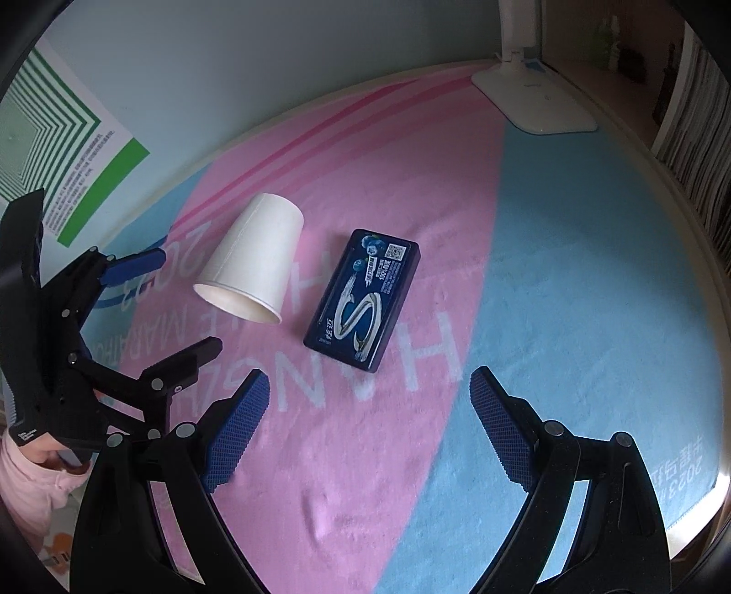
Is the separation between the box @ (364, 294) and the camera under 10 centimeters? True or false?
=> False
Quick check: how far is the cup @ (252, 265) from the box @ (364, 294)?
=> 7.6 centimeters
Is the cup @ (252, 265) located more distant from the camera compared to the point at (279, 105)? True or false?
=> False
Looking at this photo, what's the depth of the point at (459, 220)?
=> 20.1 centimeters
